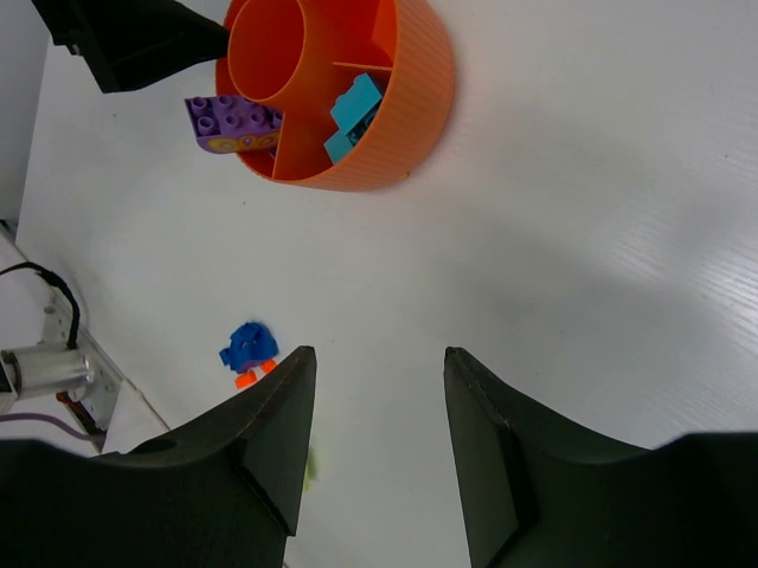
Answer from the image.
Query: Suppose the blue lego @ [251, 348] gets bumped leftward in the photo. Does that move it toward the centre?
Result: no
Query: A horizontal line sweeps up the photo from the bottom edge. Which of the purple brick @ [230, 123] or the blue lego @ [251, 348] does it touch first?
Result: the blue lego
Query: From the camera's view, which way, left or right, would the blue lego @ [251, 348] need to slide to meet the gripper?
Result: right
